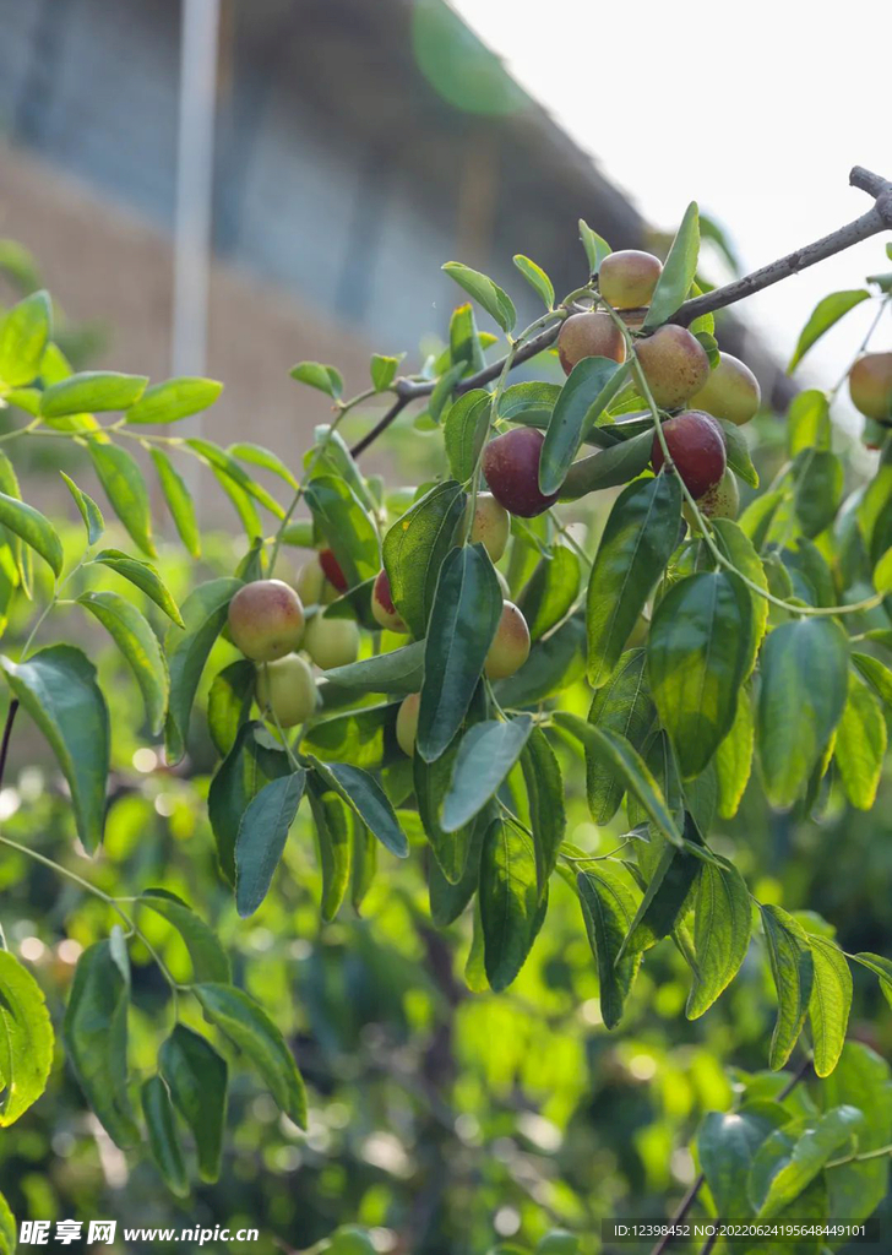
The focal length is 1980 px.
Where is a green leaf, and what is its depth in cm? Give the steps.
Pixel: (629, 568)
Edge pixels: (591, 683), (662, 474)
Span in the image = √((662 - 591)² + (683 - 474)²) = 221 px
Physical span ≈ 6.0 cm
Depth = focal length × physical span / span in the image = 1980 × 6.0 / 221 = 53.8 cm
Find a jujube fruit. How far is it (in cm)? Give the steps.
Pixel: (692, 451)
Edge pixels: (678, 414), (710, 489)
Span in the image = √((710 - 678)² + (489 - 414)²) = 82 px
Physical span ≈ 2.3 cm
Depth = focal length × physical span / span in the image = 1980 × 2.3 / 82 = 55.5 cm
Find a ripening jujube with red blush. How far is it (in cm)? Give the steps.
Pixel: (517, 472)
Edge pixels: (509, 432), (526, 517)
Span in the image = √((526 - 509)² + (517 - 432)²) = 87 px
Physical span ≈ 2.5 cm
Depth = focal length × physical span / span in the image = 1980 × 2.5 / 87 = 56.9 cm
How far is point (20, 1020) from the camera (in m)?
0.576
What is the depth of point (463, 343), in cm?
67.9
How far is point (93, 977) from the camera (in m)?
0.610
